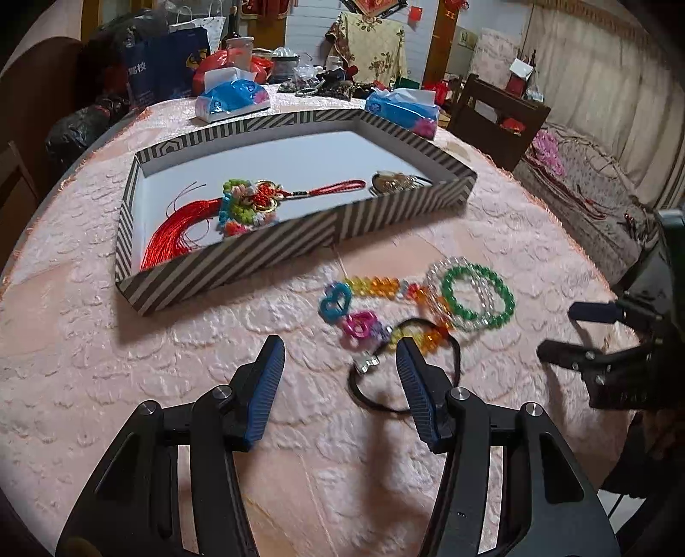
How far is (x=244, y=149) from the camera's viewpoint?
0.945 feet

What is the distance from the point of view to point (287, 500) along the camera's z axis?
8.8 centimetres

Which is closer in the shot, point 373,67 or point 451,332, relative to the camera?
point 451,332

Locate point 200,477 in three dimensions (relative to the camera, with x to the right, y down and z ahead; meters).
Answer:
(-0.034, 0.048, 0.044)

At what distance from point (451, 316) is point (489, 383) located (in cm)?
5.2

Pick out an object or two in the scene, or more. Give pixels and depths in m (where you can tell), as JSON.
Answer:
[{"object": "bead chain", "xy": [377, 286]}, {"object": "tray", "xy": [257, 253], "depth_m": 0.157}, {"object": "cloth", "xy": [129, 351], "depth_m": 0.121}, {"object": "black cord", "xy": [456, 348]}, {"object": "clear bracelet", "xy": [433, 274]}, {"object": "green bracelet", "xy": [478, 296]}]

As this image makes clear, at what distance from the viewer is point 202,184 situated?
0.759 ft

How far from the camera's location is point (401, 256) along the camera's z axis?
194 mm

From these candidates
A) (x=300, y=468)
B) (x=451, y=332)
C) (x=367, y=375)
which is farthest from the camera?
(x=451, y=332)

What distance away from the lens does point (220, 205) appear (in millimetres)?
203

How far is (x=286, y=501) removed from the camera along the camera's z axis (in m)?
0.09

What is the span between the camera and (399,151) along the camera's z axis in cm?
31.7

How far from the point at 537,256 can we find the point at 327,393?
0.836 feet

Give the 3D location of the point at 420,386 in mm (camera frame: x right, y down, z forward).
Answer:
(29, 38, 86)

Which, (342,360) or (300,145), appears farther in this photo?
(300,145)

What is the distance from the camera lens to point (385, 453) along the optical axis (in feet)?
0.35

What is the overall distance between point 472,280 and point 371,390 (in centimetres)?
12.1

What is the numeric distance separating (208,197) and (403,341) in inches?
8.33
